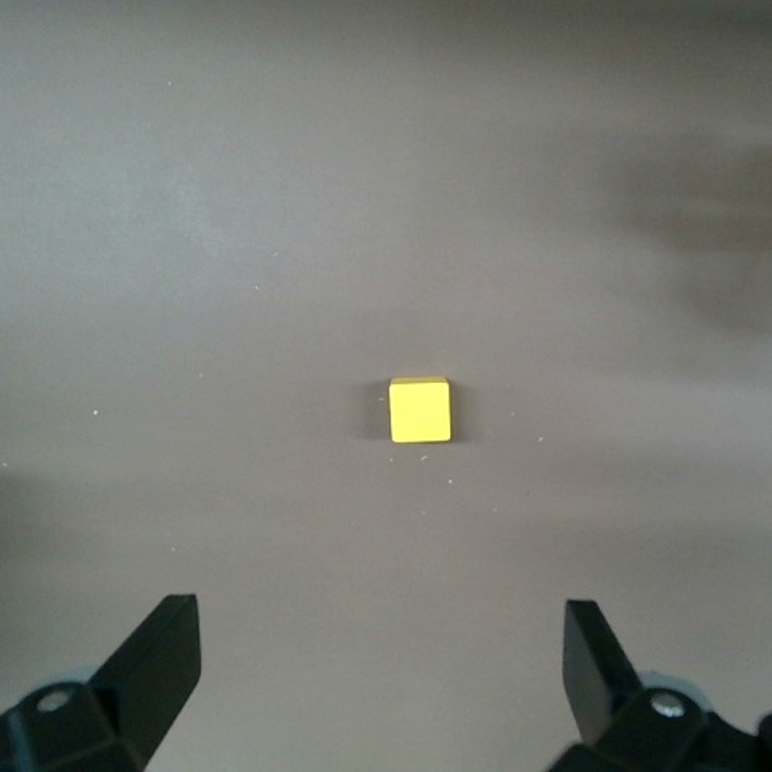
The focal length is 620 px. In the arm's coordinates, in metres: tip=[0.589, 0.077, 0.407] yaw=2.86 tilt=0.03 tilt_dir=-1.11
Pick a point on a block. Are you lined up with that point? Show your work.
Block: pixel (420, 410)
Spot straight below the gripper: (419, 417)
Error right in the image ≈ 0.001 m
Error up in the image ≈ 0.006 m
Image right, in the arm's axes = (cos(yaw), sin(yaw)) = (cos(2.86), sin(2.86)) = (-0.961, 0.278)
Image up, in the arm's axes = (-sin(yaw), cos(yaw)) = (-0.278, -0.961)
Move = error right × image right + error up × image up = 0.001 × (-0.961, 0.278) + 0.006 × (-0.278, -0.961) = (-0.003, -0.005) m
New position = tip + move = (0.589, 0.077) + (-0.003, -0.005) = (0.586, 0.072) m
Distance to move = √((-0.003)² + (-0.005)²) = 0.006 m
Lined up (within 0.02 m)? 0.006 < 0.02, so yes
